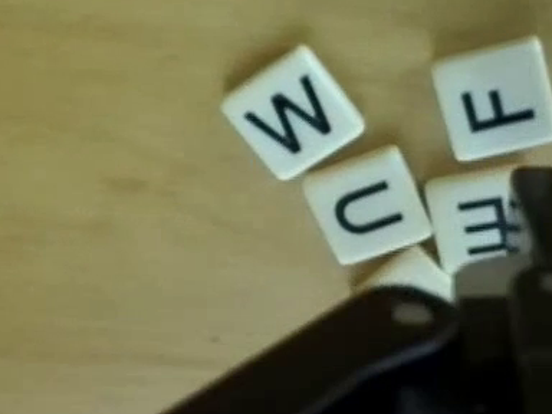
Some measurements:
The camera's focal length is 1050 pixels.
The z-distance from the camera to the spot at pixel 135,385 is 8.7 inches.
The z-distance from the camera to the spot at pixel 105,163 is 7.7 inches.
In camera coordinates, the spot at pixel 53,275 has a depth of 8.3 inches.
The estimated depth of the spot at pixel 431,341 from the camera is 4.6 inches.
The real-world distance between the spot at pixel 174,148 and the spot at pixel 53,275 is approximately 1.5 inches.
The spot at pixel 174,148 is at a depth of 7.6 inches.
